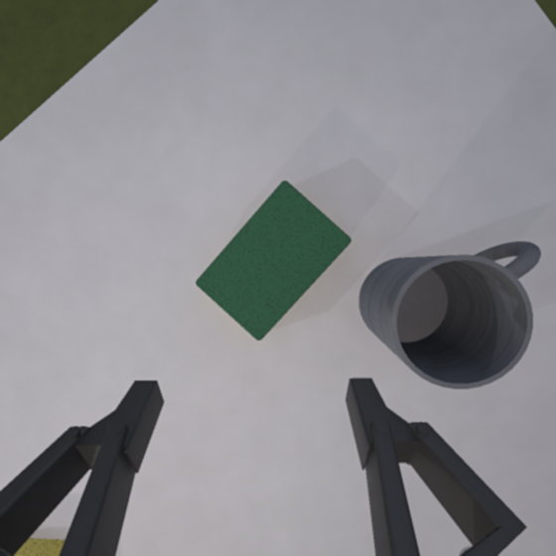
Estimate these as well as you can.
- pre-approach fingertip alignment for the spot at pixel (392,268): 9.1cm right, 1.4cm up
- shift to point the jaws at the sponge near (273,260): 0.9cm right, 0.8cm up
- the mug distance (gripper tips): 17.8cm
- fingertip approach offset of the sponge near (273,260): 11.2cm
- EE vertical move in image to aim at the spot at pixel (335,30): up
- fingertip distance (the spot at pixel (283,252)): 11.6cm
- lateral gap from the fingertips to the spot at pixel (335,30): 6.0cm right
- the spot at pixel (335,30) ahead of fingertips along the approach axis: 22.0cm
